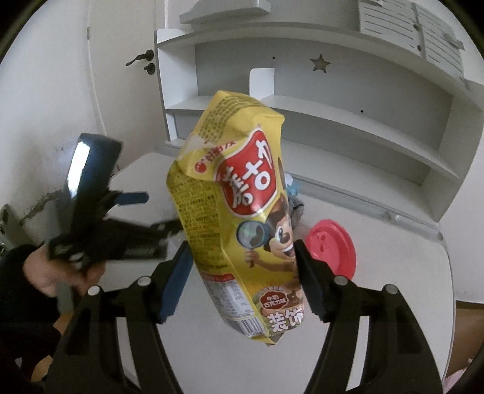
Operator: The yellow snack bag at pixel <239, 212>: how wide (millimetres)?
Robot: around 60 millimetres
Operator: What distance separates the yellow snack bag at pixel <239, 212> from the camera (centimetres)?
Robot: around 8.2 centimetres
